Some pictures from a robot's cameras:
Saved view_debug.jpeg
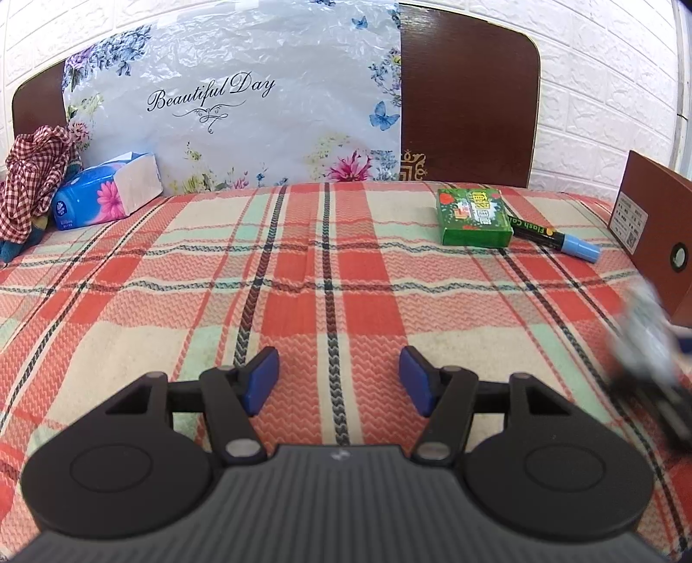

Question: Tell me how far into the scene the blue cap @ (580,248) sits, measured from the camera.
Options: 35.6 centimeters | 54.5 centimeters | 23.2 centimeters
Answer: 23.2 centimeters

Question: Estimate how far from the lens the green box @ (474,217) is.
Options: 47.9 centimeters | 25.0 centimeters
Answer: 25.0 centimeters

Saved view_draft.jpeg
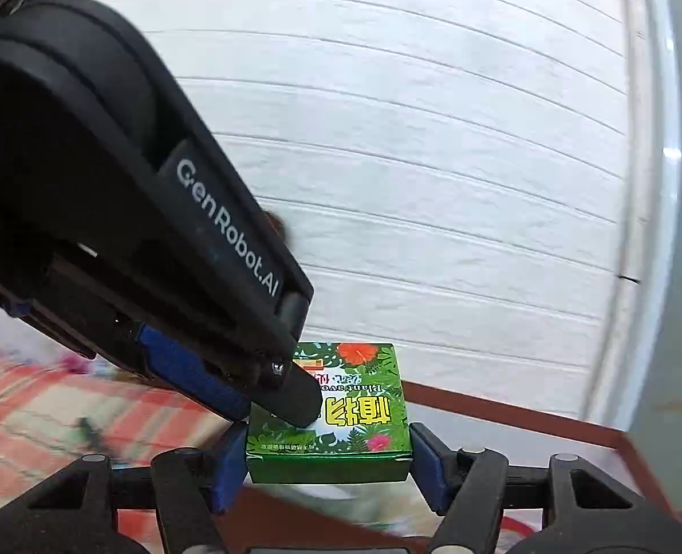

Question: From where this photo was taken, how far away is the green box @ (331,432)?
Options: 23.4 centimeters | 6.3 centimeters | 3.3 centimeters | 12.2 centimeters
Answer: 12.2 centimeters

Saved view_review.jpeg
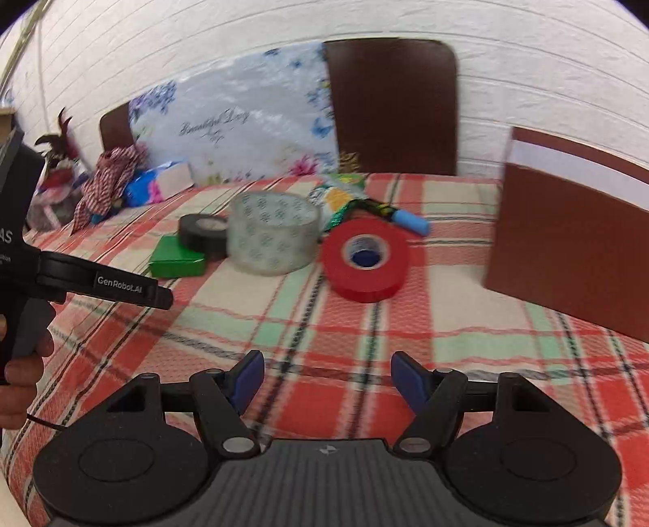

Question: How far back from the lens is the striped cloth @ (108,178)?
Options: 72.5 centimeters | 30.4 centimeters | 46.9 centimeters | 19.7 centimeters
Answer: 46.9 centimeters

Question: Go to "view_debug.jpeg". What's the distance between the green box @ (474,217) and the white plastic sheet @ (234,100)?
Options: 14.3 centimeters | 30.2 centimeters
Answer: 30.2 centimeters

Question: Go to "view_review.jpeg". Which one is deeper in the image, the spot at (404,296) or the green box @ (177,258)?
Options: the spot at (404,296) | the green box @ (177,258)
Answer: the green box @ (177,258)

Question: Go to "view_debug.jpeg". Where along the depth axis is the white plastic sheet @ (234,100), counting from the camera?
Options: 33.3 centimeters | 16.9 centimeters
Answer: 33.3 centimeters

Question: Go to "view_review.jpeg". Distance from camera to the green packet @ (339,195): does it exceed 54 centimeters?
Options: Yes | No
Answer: No

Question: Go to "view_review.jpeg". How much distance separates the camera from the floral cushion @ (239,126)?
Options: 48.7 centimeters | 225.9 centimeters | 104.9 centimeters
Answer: 48.7 centimeters

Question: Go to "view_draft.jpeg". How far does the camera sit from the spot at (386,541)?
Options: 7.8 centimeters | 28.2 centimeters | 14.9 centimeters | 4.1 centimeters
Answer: 14.9 centimeters

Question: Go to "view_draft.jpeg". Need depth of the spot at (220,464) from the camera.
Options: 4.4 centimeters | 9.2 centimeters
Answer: 9.2 centimeters

